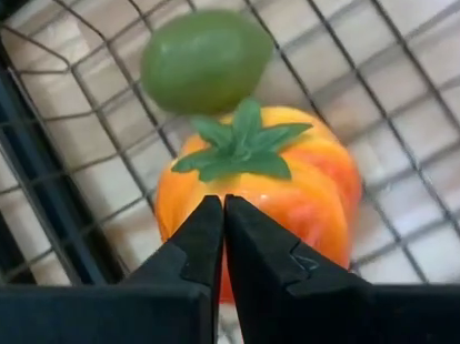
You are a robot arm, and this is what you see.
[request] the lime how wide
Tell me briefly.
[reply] Best guess: 5.1 centimeters.
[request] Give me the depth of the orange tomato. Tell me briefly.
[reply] It's roughly 11.6 centimeters from the lens.
